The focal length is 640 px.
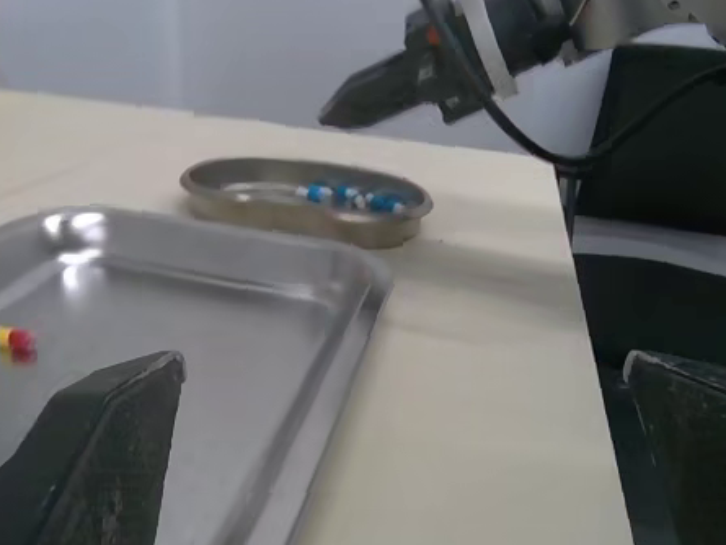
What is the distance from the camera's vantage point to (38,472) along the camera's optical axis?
0.201 feet

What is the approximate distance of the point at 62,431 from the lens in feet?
0.220

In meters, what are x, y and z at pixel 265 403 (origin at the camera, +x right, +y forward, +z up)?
(-0.039, 0.256, -0.053)

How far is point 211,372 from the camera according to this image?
274 millimetres

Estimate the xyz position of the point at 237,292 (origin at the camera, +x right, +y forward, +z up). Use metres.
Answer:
(-0.067, 0.345, -0.011)

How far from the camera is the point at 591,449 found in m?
0.253

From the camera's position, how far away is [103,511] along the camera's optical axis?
6.7cm

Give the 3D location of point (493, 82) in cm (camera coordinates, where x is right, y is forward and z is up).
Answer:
(6.9, 34.7, 10.0)

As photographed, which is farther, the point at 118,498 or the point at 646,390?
the point at 646,390

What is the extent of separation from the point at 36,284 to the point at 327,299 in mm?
152

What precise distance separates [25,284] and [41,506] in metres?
0.309

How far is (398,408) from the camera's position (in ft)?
0.873

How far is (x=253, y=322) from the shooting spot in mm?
317

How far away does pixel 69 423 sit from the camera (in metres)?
0.069

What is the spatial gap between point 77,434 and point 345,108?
1.143 feet

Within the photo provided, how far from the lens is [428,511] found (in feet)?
0.700

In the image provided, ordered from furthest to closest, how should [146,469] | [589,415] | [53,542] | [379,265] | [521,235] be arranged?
[521,235] > [379,265] > [589,415] > [146,469] > [53,542]

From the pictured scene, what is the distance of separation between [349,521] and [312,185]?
1.127 feet

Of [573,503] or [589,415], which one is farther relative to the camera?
[589,415]

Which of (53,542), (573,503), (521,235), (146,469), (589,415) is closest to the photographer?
(53,542)

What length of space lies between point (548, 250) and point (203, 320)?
0.819ft

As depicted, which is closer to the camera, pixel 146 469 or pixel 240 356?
pixel 146 469

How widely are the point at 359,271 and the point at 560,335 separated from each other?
0.111 metres
